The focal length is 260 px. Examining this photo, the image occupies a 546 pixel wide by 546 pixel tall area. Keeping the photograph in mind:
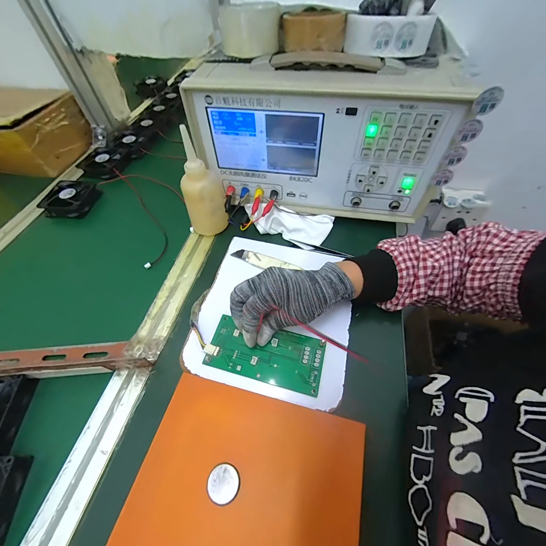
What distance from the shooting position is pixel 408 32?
1.012 feet

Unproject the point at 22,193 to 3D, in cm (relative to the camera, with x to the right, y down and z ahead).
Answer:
(-56.4, -17.8, 58.6)

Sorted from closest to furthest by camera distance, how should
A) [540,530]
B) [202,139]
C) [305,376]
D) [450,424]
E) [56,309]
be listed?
[540,530] < [450,424] < [305,376] < [202,139] < [56,309]

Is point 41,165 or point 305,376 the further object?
point 41,165

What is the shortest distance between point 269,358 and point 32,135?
2.023 feet

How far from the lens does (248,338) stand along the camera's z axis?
29.5 centimetres

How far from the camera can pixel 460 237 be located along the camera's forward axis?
1.111 ft

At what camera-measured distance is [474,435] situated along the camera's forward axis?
201 mm

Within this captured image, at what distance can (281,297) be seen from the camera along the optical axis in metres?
0.277

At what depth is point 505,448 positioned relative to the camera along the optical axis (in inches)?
7.08

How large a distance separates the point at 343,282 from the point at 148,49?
55.7 cm

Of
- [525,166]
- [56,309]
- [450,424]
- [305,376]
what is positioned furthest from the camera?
[525,166]

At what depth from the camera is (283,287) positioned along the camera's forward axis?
27.5cm

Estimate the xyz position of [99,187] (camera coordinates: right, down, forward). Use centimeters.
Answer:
(-34.2, -16.8, 51.4)

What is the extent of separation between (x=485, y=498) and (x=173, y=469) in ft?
0.845

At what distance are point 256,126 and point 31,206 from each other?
45.2 centimetres

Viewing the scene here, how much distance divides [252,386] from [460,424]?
0.191m

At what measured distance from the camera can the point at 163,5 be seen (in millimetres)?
426

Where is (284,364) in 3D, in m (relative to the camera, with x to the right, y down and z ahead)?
(0.013, 0.105, 0.301)

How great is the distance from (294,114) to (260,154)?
2.95 inches

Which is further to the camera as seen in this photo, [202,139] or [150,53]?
[150,53]

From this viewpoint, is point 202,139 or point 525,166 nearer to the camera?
point 202,139

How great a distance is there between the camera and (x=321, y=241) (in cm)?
42.4
